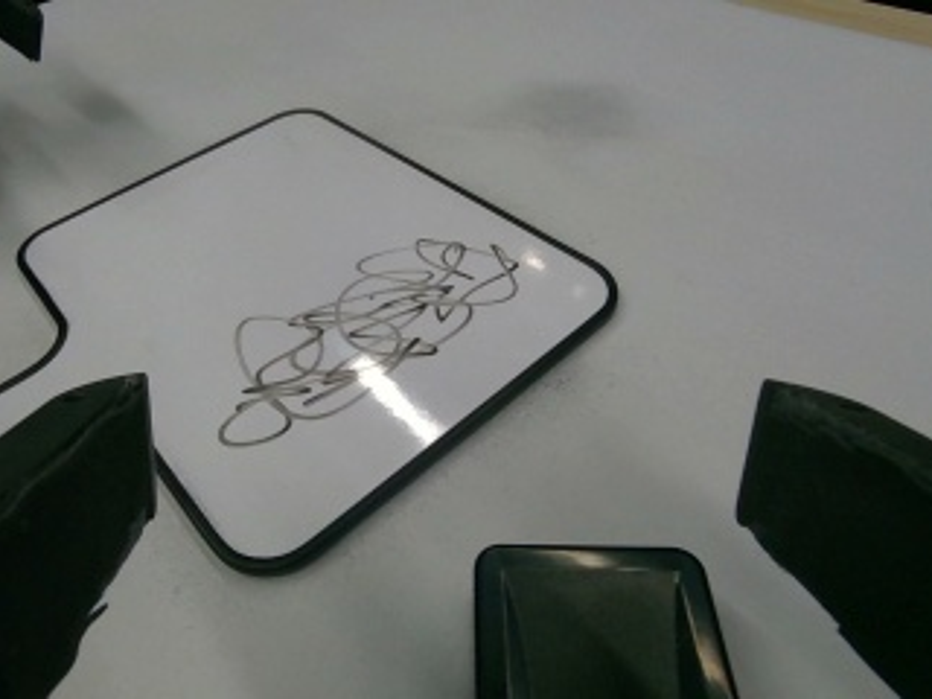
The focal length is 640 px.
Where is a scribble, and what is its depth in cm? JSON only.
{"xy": [310, 356], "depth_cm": 21.5}
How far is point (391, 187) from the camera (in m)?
0.275
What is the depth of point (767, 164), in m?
0.268
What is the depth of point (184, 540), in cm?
17.9
